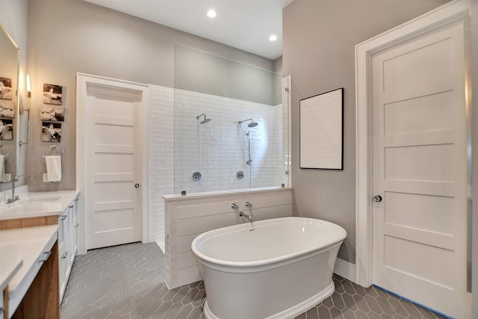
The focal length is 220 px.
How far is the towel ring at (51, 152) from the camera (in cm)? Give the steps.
Edge pixels: (41, 154), (63, 153)
Physical span ≈ 27.4 cm
Span in the image = √((63 − 41)² + (154 − 153)²) = 22 px
Depth = focal length × physical span / span in the image = 220 × 27.4 / 22 = 274.0 cm
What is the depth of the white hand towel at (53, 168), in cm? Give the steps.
Edge pixels: (52, 155), (53, 182)
Physical span ≈ 32.5 cm
Span in the image = √((53 − 52)² + (182 − 155)²) = 27 px
Depth = focal length × physical span / span in the image = 220 × 32.5 / 27 = 264.8 cm
